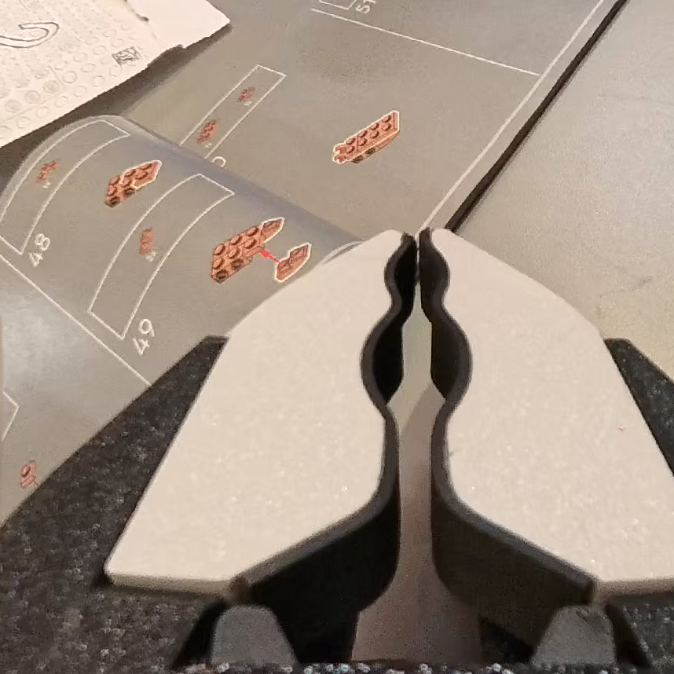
- How far is pixel (287, 448) from me, looking through this camera? Measure in inches. Digits only.
= 3.1
- From where this photo was taken, how far away is pixel (368, 360)? Measure in inches. Digits only.
= 3.6
- What depth would a depth sensor at the camera report for pixel (132, 214)? Measure in inches. Digits only.
= 7.7
